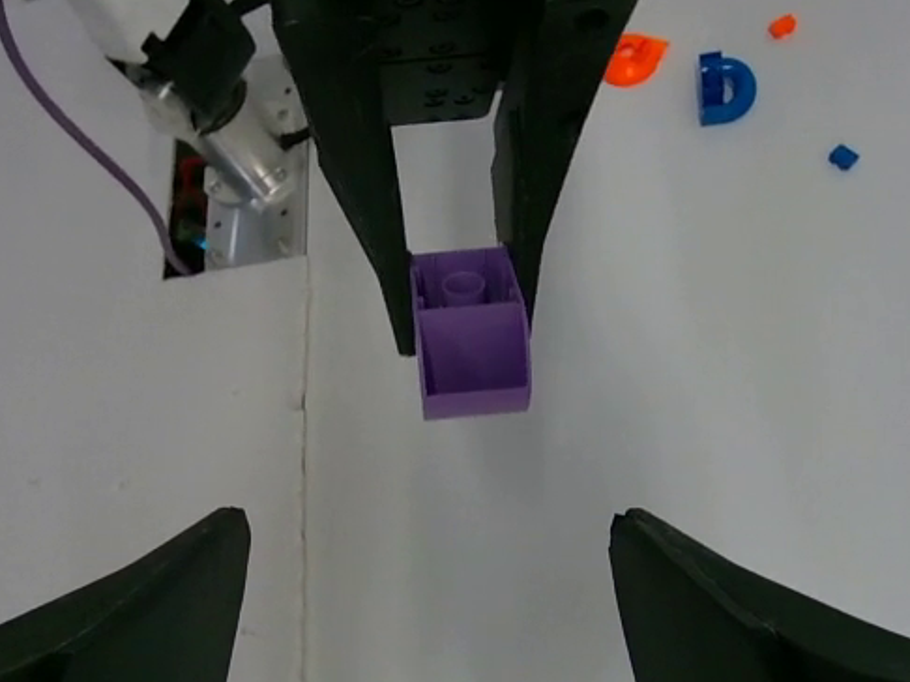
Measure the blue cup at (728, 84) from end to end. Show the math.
Physical span ≈ 4.9 cm
Endpoints: (728, 57), (728, 122)
Span in pixels = 122 - 57 = 65 px
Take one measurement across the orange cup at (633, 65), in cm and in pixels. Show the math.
Physical span ≈ 4.3 cm
Endpoints: (624, 87), (647, 36)
Span in pixels = √((647 - 624)² + (87 - 36)²) = 56 px
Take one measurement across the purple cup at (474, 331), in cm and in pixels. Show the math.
Physical span ≈ 3.3 cm
Endpoints: (416, 338), (528, 326)
Span in pixels = √((528 - 416)² + (338 - 326)²) = 113 px
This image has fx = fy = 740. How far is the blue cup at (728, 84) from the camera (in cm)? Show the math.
Distance = focal length · physical span / span in pixels = 740 · 4.9 / 65 = 55.8 cm
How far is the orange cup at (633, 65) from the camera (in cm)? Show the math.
Distance = focal length · physical span / span in pixels = 740 · 4.3 / 56 = 56.8 cm
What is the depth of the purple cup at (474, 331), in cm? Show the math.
Distance = focal length · physical span / span in pixels = 740 · 3.3 / 113 = 21.6 cm
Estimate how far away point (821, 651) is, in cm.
7.8
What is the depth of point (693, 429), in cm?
47.9
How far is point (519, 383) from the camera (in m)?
0.22
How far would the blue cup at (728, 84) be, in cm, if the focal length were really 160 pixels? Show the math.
Distance = focal length · physical span / span in pixels = 160 · 4.9 / 65 = 12.1 cm
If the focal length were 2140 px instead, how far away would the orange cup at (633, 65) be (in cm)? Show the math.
Distance = focal length · physical span / span in pixels = 2140 · 4.3 / 56 = 164.3 cm
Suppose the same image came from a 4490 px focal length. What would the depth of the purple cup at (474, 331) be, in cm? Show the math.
Distance = focal length · physical span / span in pixels = 4490 · 3.3 / 113 = 131.1 cm
